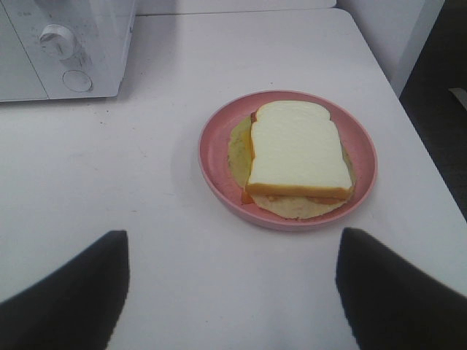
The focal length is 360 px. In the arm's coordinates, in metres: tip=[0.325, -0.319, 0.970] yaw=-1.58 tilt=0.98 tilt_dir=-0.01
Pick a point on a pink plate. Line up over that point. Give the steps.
Pink plate: pixel (215, 157)
Spot straight below the gripper: below the image
Gap right in the image ≈ -0.014 m
Gap up in the image ≈ 0.218 m
Image right, in the arm's axes = (cos(yaw), sin(yaw)) = (cos(-1.58), sin(-1.58)) = (-0.009, -1.000)
Image up, in the arm's axes = (-sin(yaw), cos(yaw)) = (1.000, -0.009)
Move = gap right * image right + gap up * image up = -0.014 * (-0.009, -1.000) + 0.218 * (1.000, -0.009) = (0.218, 0.012) m
New position = tip + move = (0.325, -0.319) + (0.218, 0.012) = (0.543, -0.307) m
Length of the move = sqrt(0.218^2 + 0.012^2) = 0.218 m
Lined up before the move (within 0.02 m)? 0.218 >= 0.02, so no
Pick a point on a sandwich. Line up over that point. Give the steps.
Sandwich: pixel (296, 149)
Spot straight below the gripper: below the image
Gap right in the image ≈ 0.076 m
Gap up in the image ≈ 0.198 m
Image right, in the arm's axes = (cos(yaw), sin(yaw)) = (cos(-1.58), sin(-1.58)) = (-0.009, -1.000)
Image up, in the arm's axes = (-sin(yaw), cos(yaw)) = (1.000, -0.009)
Move = gap right * image right + gap up * image up = 0.076 * (-0.009, -1.000) + 0.198 * (1.000, -0.009) = (0.197, -0.078) m
New position = tip + move = (0.325, -0.319) + (0.197, -0.078) = (0.522, -0.397) m
Length of the move = sqrt(0.197^2 + (-0.078)^2) = 0.212 m
Lined up before the move (within 0.02 m)? 0.212 >= 0.02, so no
